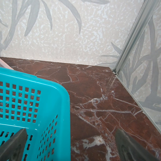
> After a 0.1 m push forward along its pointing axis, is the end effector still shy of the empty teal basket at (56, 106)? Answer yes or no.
no
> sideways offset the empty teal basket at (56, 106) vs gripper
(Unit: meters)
left: 0.025 m
